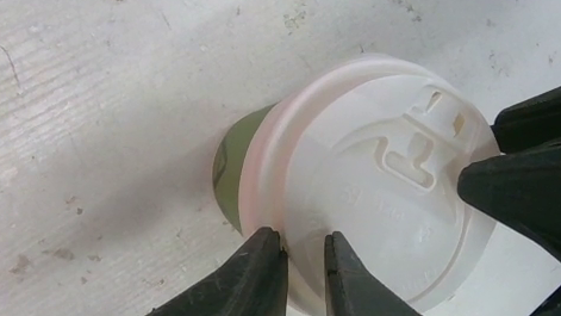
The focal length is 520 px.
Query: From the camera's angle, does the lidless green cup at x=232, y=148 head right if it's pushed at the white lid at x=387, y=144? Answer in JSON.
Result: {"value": "yes"}
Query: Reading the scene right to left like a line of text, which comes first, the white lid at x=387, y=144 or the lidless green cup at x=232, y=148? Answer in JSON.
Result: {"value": "the white lid"}
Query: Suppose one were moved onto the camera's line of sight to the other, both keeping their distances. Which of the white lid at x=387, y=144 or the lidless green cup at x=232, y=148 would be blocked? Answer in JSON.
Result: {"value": "the lidless green cup"}
